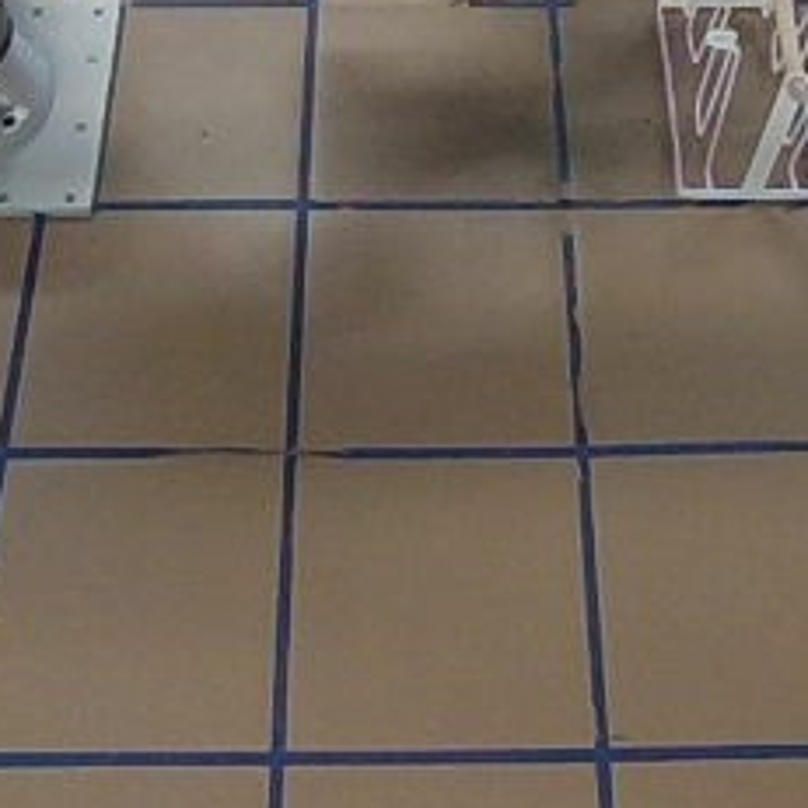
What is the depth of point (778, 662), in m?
0.975
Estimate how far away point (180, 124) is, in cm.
122.7
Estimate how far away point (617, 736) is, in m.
0.950
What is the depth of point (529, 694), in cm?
96.3
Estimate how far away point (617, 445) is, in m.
1.062
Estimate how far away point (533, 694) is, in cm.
96.3
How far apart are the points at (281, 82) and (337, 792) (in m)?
0.648
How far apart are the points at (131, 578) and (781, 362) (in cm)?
56.5
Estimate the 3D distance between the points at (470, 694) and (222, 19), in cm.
69.6
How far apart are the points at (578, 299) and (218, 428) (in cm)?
32.8
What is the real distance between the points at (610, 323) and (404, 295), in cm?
18.1
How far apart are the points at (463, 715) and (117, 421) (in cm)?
37.1
